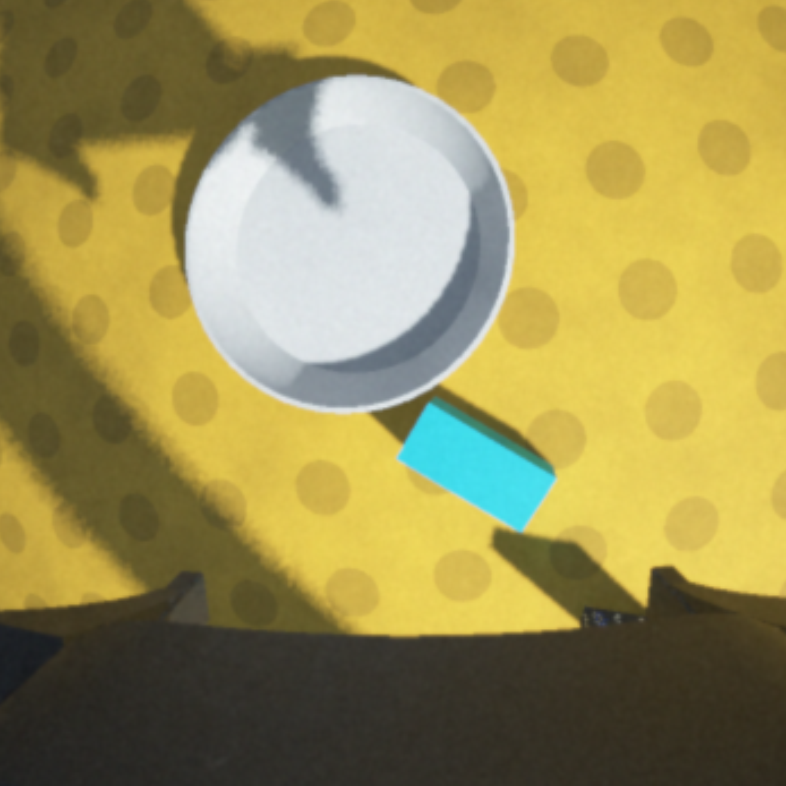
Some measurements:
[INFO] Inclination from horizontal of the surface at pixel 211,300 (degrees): 63°
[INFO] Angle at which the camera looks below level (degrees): 77°
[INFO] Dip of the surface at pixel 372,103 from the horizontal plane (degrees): 60°
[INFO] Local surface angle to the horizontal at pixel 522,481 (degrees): 0°
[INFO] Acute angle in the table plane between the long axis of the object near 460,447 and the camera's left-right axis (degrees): 30°
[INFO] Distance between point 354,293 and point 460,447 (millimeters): 82 millimeters
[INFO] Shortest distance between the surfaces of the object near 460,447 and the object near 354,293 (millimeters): 7 millimeters
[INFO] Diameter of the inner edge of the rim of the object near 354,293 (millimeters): 139 millimeters
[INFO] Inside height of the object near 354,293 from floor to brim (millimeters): 23 millimeters
